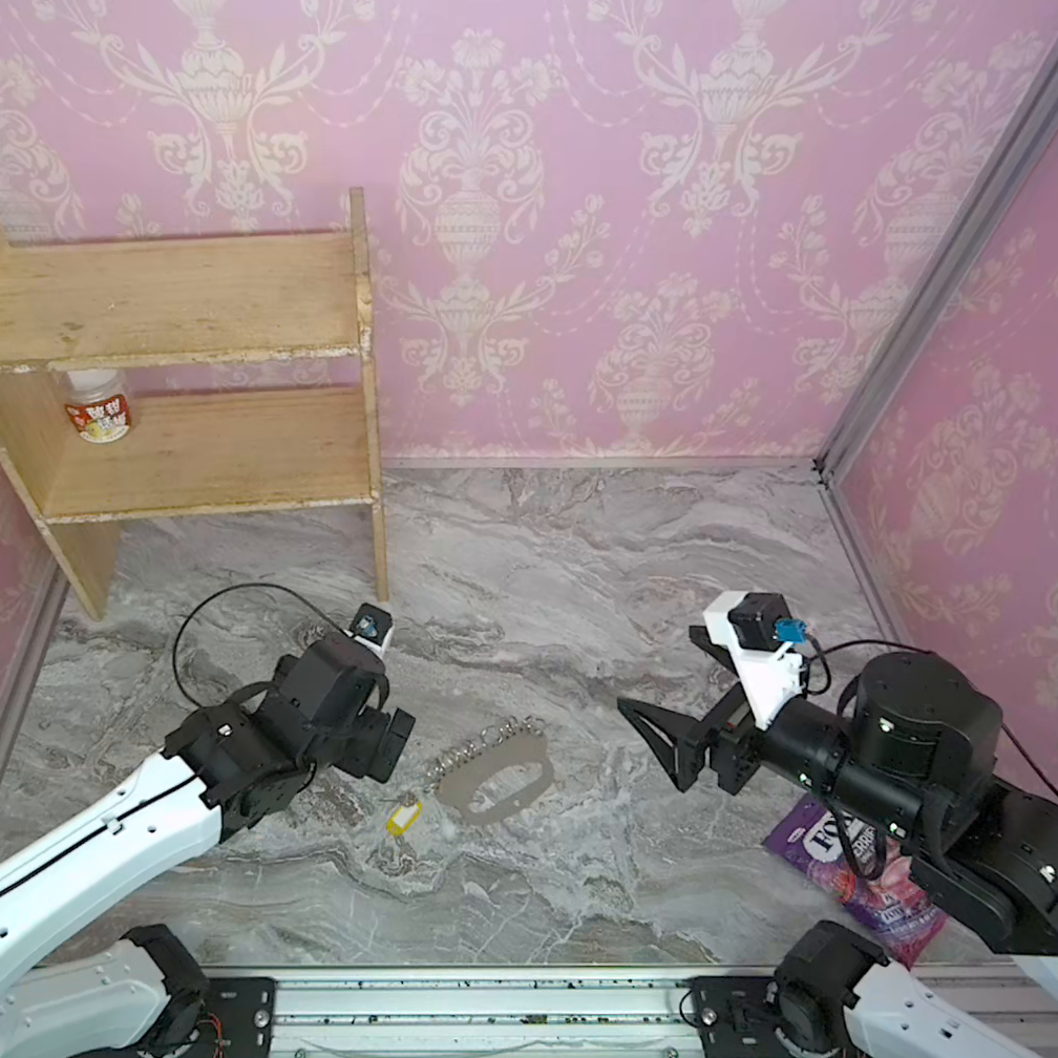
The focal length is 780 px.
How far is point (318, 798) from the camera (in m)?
0.893
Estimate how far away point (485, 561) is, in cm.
111.8
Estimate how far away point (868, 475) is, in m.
1.192
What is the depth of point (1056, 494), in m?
0.848
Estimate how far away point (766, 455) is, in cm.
127.6
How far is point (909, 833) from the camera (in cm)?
49.5
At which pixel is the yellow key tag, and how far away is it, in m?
(401, 820), 0.872 m
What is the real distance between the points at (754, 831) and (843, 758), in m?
0.406
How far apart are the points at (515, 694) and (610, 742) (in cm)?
12.6
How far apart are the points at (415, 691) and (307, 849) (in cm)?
23.0
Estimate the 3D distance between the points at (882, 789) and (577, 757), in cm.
45.2
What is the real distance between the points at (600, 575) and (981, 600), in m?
0.455
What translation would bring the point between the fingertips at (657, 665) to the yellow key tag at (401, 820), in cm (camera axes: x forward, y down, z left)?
23.2, 21.0, 21.5
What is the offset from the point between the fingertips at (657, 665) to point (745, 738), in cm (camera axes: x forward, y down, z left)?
-9.6, 3.5, -3.2
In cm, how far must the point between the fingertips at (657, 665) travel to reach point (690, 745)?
10.9
